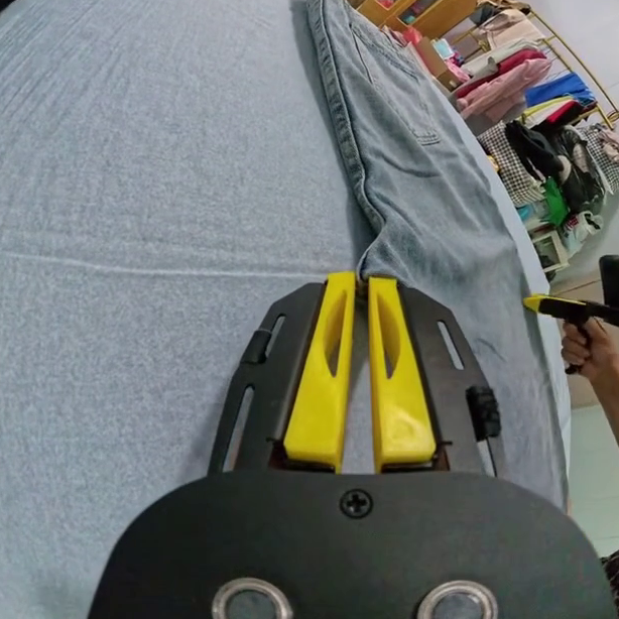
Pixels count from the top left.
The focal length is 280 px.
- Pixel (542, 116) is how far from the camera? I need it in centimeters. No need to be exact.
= 103
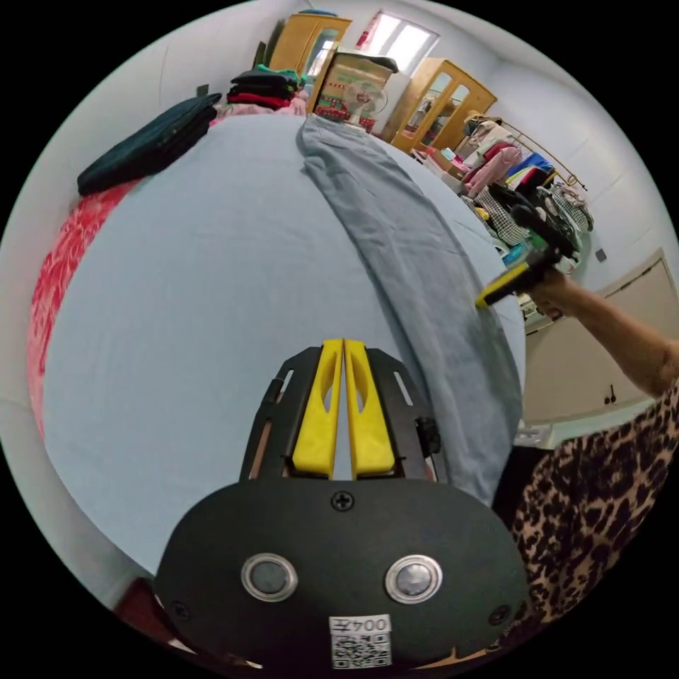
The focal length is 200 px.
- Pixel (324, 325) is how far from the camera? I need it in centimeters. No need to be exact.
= 22
